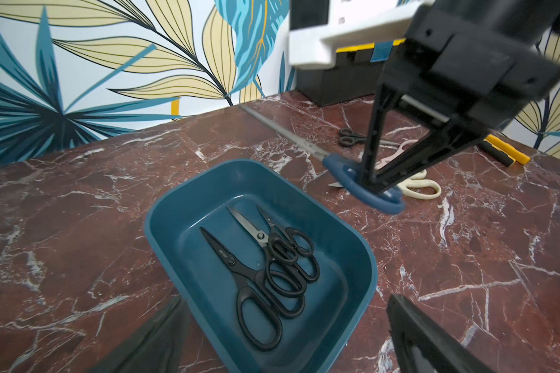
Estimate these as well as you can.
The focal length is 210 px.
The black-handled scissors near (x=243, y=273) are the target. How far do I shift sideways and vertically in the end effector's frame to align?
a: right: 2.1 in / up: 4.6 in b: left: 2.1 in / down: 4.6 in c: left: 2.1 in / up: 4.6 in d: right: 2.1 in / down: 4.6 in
b: left: 2.1 in / down: 4.6 in
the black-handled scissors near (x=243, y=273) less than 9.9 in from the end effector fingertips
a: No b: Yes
b: Yes
